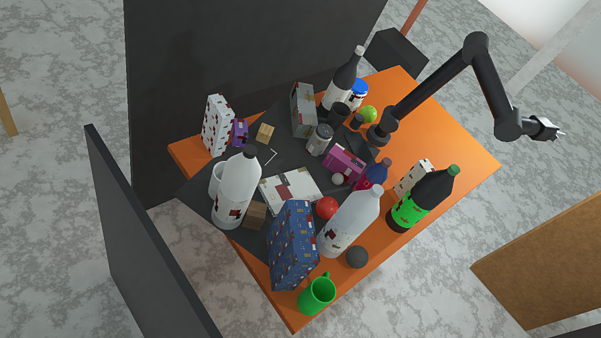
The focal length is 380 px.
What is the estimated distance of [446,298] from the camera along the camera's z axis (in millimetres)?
2146

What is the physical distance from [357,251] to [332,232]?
4.36 inches

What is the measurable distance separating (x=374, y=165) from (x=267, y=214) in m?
0.35

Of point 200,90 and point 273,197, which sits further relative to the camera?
point 200,90

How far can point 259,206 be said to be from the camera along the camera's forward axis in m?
1.05

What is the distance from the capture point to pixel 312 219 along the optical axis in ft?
3.02

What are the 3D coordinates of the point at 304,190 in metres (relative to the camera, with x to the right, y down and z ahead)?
(0.012, 0.066, 1.197)

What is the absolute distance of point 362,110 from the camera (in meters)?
1.47

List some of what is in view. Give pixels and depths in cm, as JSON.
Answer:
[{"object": "book", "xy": [288, 189], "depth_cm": 118.0}, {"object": "ball", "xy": [337, 178], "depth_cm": 124.6}, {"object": "block", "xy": [254, 215], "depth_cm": 102.9}]

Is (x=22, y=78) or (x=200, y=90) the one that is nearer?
(x=200, y=90)

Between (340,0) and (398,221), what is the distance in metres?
0.92

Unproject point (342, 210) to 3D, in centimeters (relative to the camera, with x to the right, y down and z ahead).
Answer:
(10.6, 10.5, 97.0)

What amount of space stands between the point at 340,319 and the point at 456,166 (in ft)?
3.77

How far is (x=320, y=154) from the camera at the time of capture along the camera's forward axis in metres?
1.31

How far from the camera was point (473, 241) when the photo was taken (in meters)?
2.46

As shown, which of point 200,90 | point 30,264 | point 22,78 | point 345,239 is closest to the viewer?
point 345,239

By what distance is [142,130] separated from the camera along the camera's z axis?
1.40 meters

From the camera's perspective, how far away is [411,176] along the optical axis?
4.140 ft
